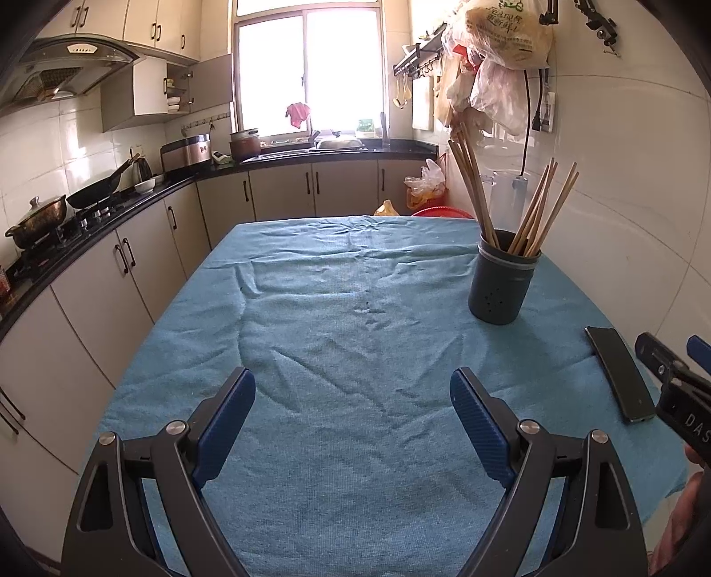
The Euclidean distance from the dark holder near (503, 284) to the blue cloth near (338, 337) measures 0.20 meters.
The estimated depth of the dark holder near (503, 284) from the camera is 0.28 meters.
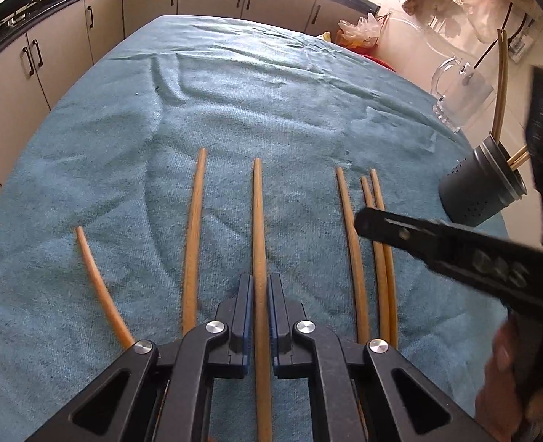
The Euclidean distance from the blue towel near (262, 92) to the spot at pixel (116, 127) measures 0.14 meters.
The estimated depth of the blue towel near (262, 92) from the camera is 0.21 meters.
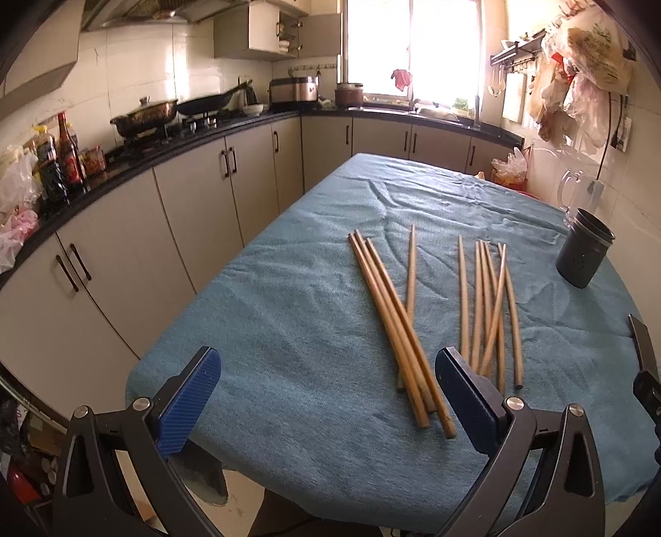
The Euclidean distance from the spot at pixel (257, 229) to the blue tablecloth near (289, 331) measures 1.27 meters.
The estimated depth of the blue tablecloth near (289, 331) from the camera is 0.20 meters.
